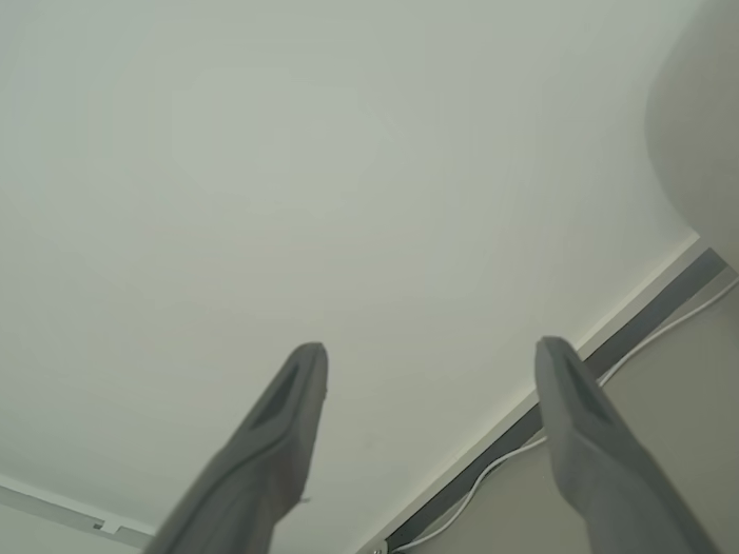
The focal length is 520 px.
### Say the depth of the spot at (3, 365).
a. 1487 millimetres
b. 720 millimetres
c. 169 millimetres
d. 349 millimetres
b. 720 millimetres

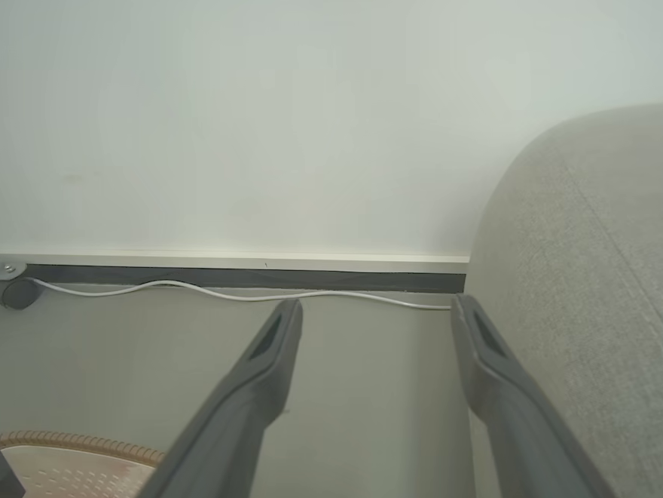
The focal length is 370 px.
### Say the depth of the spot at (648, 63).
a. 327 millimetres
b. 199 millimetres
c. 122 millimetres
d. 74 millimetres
a. 327 millimetres

